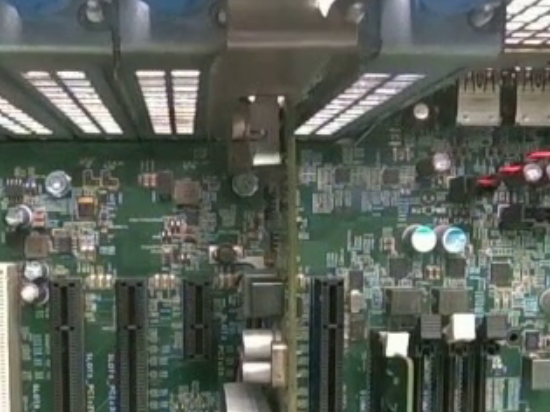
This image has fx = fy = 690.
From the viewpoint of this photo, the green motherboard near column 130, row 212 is 21.5 centimeters away.
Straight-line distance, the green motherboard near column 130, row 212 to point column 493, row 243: 11.7 centimeters.
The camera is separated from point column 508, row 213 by 22.8 centimeters.
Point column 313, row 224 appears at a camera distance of 22.2 centimeters.
